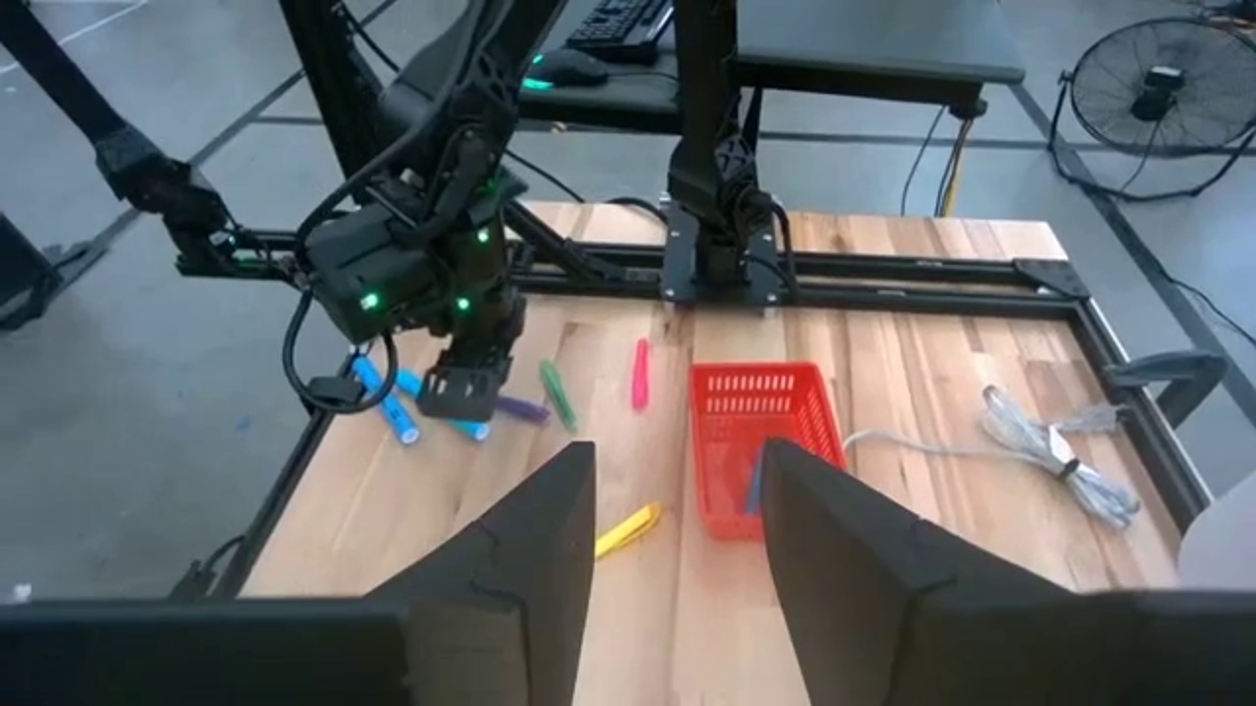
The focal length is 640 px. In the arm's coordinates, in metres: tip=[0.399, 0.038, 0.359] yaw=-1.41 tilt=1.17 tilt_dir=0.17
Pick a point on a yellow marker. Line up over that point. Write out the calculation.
Yellow marker: at (642, 520)
Going straight down, the gripper lands: below the image
Gap right in the image: about -0.005 m
Gap up in the image: about 0.211 m
Image right, in the arm's axes = (cos(yaw), sin(yaw)) = (cos(-1.41), sin(-1.41)) = (0.160, -0.987)
Image up, in the arm's axes = (-sin(yaw), cos(yaw)) = (0.987, 0.160)
Move = gap right * image right + gap up * image up = -0.005 * (0.160, -0.987) + 0.211 * (0.987, 0.160) = (0.207, 0.039) m
New position = tip + move = (0.399, 0.038) + (0.207, 0.039) = (0.606, 0.077) m
Length of the move = sqrt(0.207^2 + 0.039^2) = 0.211 m
Already lined up (within 0.02 m)? 0.211 >= 0.02, so no
